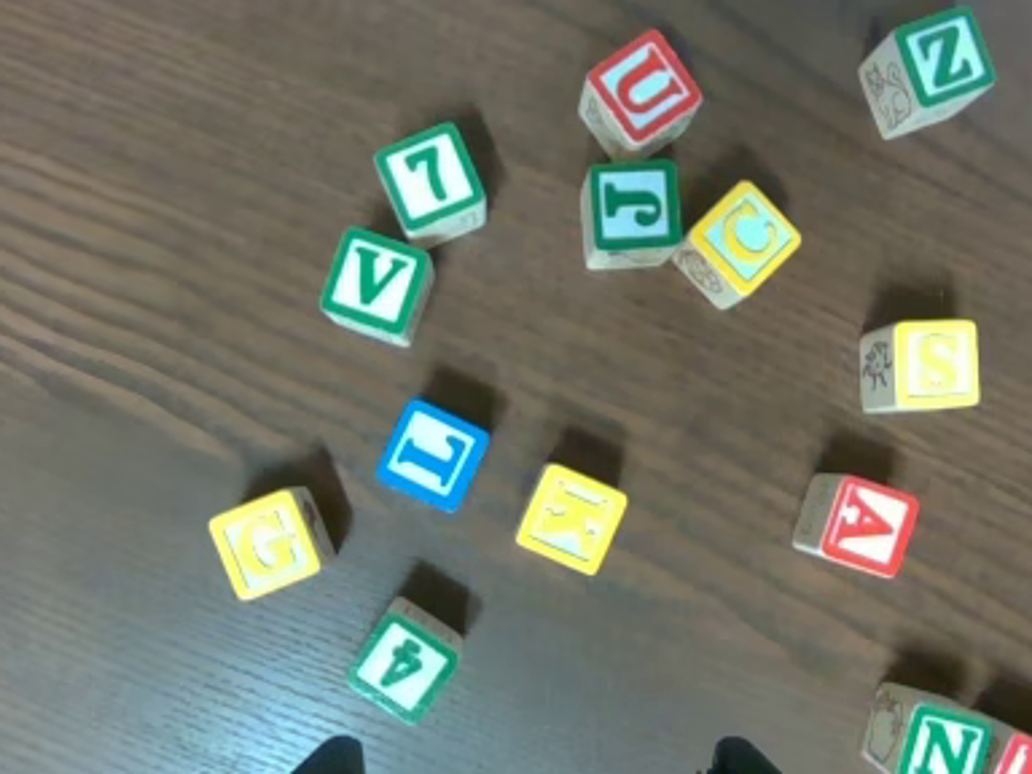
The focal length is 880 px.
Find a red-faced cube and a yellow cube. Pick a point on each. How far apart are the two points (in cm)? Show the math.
Red-faced cube: pixel (638, 92), depth: about 29.7 cm
Yellow cube: pixel (579, 506), depth: about 29.9 cm
Offset in the image plane: about 14.3 cm
Depth offset = 29.9 - 29.7 = 0.2 cm
Straight-line distance = sqrt(offset in the image plane^2 + depth offset^2) = sqrt(14.3^2 + 0.2^2) = 14.3 cm
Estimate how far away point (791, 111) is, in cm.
33.0
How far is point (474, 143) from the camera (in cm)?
32.5
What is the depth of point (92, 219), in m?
0.32
